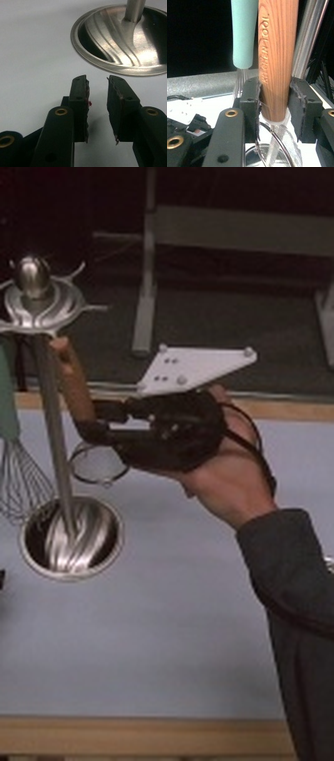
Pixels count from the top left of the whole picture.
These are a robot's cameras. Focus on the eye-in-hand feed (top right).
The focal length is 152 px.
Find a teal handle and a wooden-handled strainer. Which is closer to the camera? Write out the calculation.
Teal handle: pixel (243, 35), depth ≈ 14.6 cm
Wooden-handled strainer: pixel (277, 52), depth ≈ 8.4 cm
Compare the depths: 8.4 < 14.6
Closer to the camera: wooden-handled strainer
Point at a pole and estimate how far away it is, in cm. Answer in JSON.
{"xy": [308, 35], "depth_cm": 13.4}
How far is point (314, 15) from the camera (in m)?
0.124
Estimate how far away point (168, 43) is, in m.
1.059
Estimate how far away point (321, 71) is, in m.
1.504
